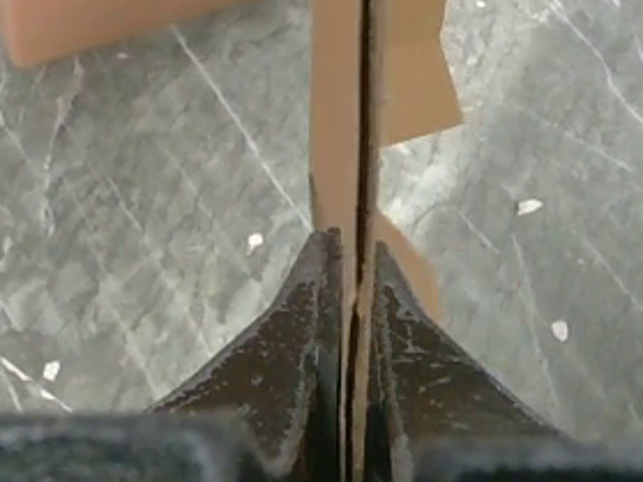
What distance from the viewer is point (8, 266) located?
42.6 centimetres

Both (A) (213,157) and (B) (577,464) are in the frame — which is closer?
(B) (577,464)

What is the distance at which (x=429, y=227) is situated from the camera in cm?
47.3

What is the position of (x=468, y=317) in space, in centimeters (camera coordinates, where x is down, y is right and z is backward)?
(3.7, 7.4, -45.2)

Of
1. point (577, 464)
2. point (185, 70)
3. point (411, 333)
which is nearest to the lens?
point (577, 464)

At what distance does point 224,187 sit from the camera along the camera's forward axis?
463mm

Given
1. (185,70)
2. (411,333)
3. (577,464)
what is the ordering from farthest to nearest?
(185,70), (411,333), (577,464)

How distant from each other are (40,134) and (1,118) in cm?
2.2

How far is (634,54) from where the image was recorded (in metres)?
0.557

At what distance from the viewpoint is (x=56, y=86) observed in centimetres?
47.4

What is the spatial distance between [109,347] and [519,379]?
7.61 inches

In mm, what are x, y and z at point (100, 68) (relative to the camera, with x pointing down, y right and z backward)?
(-94, -119, -484)

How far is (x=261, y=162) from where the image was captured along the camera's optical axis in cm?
47.4

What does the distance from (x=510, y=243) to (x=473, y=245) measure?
2.1 cm

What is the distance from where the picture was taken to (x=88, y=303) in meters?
0.424

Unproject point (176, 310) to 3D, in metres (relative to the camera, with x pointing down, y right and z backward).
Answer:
(0.031, -0.067, -0.429)

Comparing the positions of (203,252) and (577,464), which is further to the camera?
(203,252)

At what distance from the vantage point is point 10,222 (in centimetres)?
43.5

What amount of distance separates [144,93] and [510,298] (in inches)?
8.66

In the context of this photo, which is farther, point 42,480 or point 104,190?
point 104,190

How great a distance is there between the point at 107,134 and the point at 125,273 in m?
0.079

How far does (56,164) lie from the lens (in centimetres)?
45.4

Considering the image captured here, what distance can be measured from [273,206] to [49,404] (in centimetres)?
14.1
